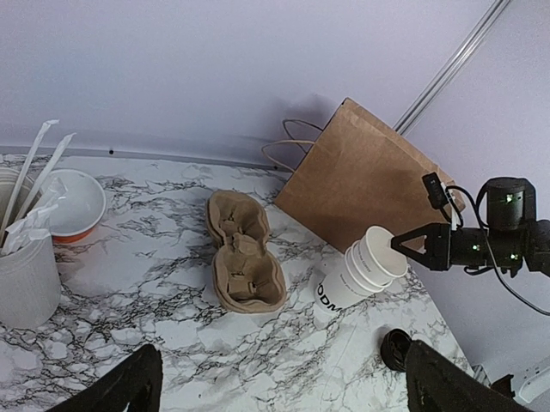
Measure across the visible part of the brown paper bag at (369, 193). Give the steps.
True span: about 27.6 cm
Endpoints: (332, 246), (407, 142)
Span in pixels = sqrt((407 - 332)^2 + (246 - 142)^2) = 128 px
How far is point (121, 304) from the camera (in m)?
0.324
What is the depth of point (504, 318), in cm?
58.4
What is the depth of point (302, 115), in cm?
65.5
